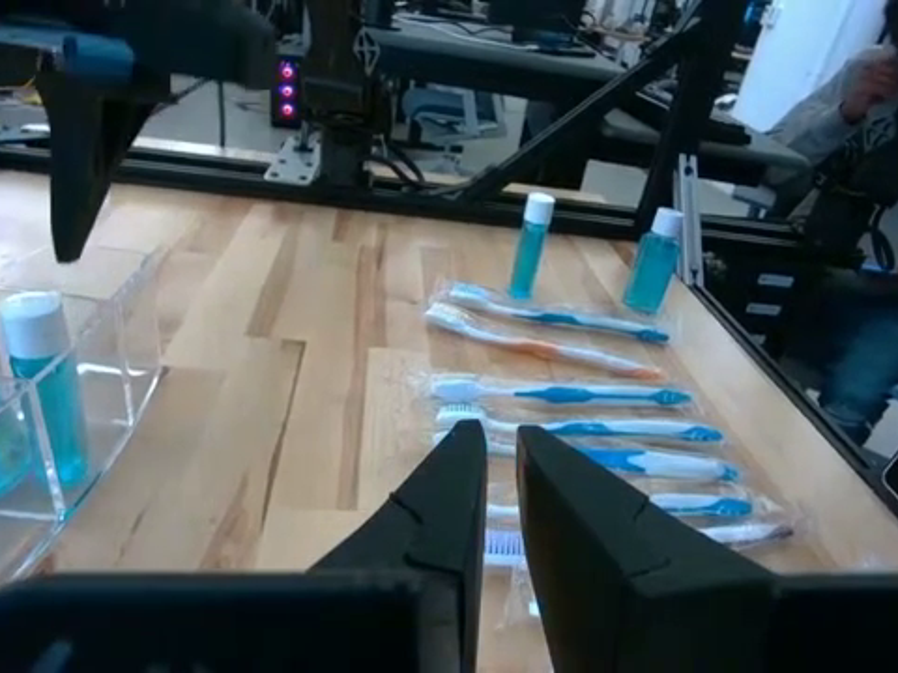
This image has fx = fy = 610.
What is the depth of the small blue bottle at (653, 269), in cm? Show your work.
Physical size ≈ 9.4 cm
Endpoints: (642, 312), (670, 209)
Size in pixels = √((670 − 642)² + (312 − 209)²) = 107 px
Depth = focal length × physical size / size in pixels = 610 × 9.4 / 107 = 53.6 cm
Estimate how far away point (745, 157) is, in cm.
98.5
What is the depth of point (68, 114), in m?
0.228
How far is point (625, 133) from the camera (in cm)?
96.0
